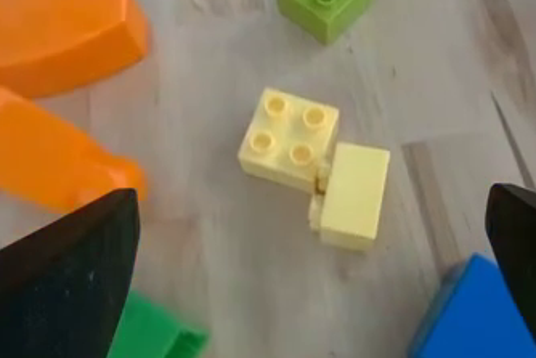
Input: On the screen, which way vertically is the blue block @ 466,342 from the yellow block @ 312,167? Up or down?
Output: down
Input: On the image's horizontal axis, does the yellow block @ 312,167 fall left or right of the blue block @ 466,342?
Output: left
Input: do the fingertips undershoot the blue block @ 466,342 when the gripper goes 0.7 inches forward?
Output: yes
